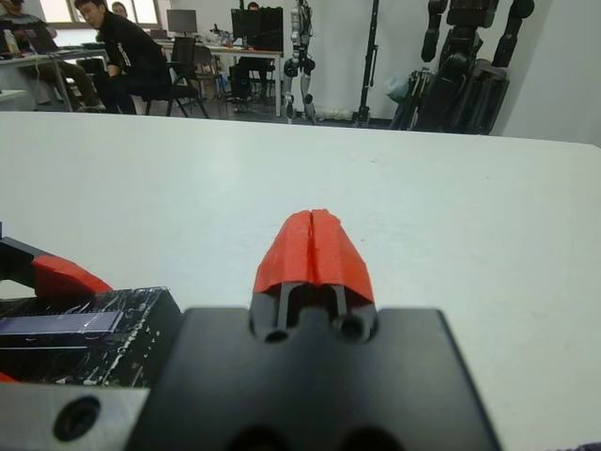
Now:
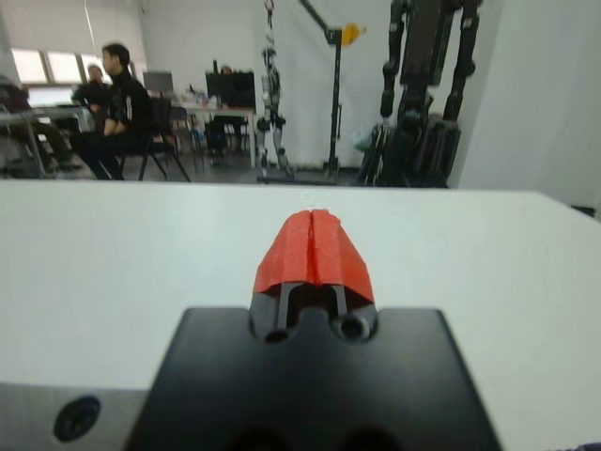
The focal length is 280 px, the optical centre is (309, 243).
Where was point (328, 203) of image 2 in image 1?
[358, 145]
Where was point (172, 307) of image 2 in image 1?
[200, 229]
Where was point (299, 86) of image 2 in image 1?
[331, 24]
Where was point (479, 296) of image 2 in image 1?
[516, 239]
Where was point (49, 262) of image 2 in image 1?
[82, 185]
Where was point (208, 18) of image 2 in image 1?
out of view
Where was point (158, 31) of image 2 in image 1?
out of view
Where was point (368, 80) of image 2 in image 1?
[410, 17]
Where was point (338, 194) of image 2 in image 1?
[369, 137]
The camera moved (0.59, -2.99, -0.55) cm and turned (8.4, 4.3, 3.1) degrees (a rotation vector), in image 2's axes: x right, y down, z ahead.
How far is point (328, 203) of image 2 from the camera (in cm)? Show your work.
In image 1: (358, 145)
Lens distortion: small
Without the rotation = (358, 145) rotated by (-8.4, -4.3, -3.1) degrees = (331, 188)
Disparity in y = 188 - 203 = -15 px
Pixels from centre = 188 - 243 = -55 px
Depth = (focal length × move down - pixels from centre × move ahead) / disparity = (280 × (-2.99) - (-55) × (-0.55)) / (-15) = (-837.2 - 30.25) / (-15) = -867.45 / (-15) = 57.8 cm
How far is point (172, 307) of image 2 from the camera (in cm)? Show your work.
In image 1: (200, 229)
Lens distortion: small
Without the rotation = (200, 229) rotated by (-8.4, -4.3, -3.1) degrees = (175, 277)
Disparity in y = 277 - 307 = -30 px
Pixels from centre = 277 - 243 = 34 px
Depth = (focal length × move down - pixels from centre × move ahead) / disparity = (280 × (-2.99) - 34 × (-0.55)) / (-30) = (-837.2 - (-18.7)) / (-30) = -818.5 / (-30) = 27.3 cm
